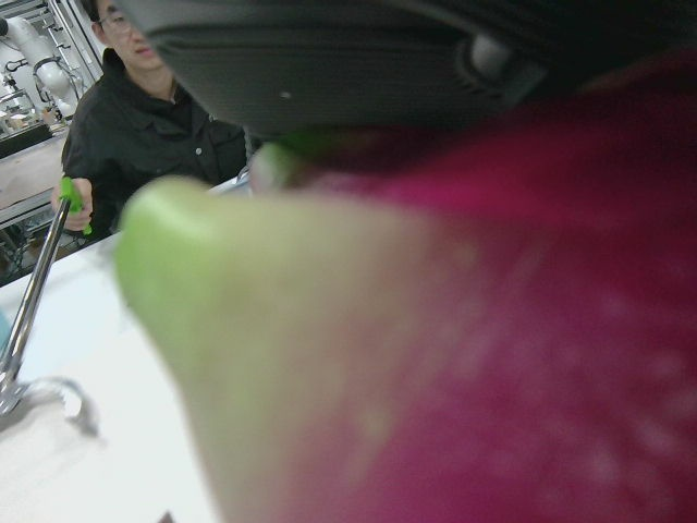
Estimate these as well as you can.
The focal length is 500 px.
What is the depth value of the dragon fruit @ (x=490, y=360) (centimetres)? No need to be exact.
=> 9 cm
